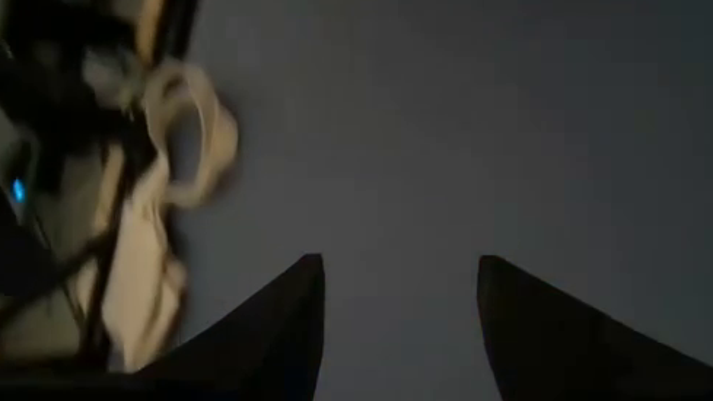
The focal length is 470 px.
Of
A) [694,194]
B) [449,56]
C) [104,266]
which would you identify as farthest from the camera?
[104,266]

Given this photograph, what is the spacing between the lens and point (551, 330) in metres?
0.072

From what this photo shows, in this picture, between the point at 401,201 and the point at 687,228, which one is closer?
the point at 687,228

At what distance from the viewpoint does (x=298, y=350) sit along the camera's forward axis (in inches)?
2.96

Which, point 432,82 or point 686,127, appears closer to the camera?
point 686,127

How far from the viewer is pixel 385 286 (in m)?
0.350

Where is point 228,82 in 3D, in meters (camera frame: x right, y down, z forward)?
(-0.141, -0.130, 0.517)

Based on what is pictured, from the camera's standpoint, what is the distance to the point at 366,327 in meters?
0.362

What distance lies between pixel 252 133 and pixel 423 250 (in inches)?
9.30

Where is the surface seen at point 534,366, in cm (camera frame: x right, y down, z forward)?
(2.9, 2.7, 7.8)

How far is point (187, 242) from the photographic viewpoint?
1.837 ft

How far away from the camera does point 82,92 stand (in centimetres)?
57.1

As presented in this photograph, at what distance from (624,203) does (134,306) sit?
55.9cm

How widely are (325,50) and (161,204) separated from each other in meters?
0.301

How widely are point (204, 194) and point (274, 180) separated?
4.39 inches

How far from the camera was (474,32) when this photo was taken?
308 mm

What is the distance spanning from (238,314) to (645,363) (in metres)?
0.057

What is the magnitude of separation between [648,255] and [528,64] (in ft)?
0.414

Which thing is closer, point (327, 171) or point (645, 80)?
point (645, 80)

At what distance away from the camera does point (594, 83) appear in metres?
0.256

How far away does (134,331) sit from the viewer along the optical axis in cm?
58.9

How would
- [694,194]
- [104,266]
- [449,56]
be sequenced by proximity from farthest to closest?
[104,266] → [449,56] → [694,194]

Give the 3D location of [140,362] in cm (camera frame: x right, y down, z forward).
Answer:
(-26.2, 19.6, 57.9)
